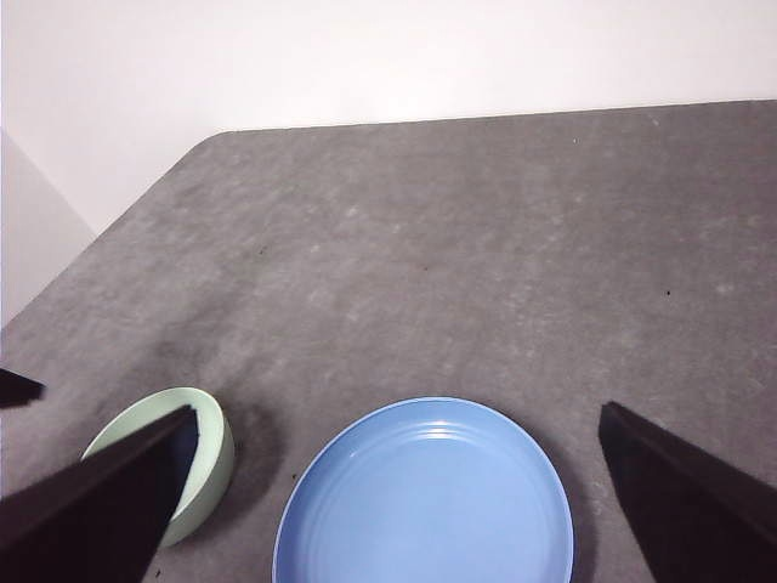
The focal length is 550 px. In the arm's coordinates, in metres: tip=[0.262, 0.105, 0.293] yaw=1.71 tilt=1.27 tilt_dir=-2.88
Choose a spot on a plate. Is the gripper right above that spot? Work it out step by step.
Plate: at (425, 498)
Spot straight below the gripper: below the picture
Gap right in the picture ≈ -0.073 m
Gap up in the picture ≈ 0.130 m
Picture right, in the arm's axes = (cos(yaw), sin(yaw)) = (cos(1.71), sin(1.71)) = (-0.139, 0.990)
Picture up, in the arm's axes = (-sin(yaw), cos(yaw)) = (-0.990, -0.139)
Move = gap right × picture right + gap up × picture up = -0.073 × (-0.139, 0.990) + 0.130 × (-0.990, -0.139) = (-0.119, -0.090) m
New position = tip + move = (0.262, 0.105) + (-0.119, -0.090) = (0.143, 0.015) m
Distance to move = √((-0.119)² + (-0.090)²) = 0.149 m
Lined up (within 0.02 m)? 0.149 ≥ 0.02, so no
